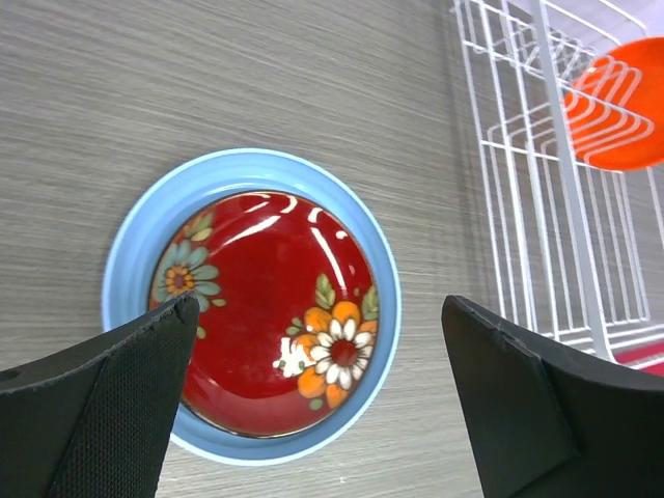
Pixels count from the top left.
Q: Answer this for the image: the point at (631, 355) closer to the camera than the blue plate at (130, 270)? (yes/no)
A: no
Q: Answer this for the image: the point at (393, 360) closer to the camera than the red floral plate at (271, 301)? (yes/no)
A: no
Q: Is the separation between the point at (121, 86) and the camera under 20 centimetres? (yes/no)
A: no
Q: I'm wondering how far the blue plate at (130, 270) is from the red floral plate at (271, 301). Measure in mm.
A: 88
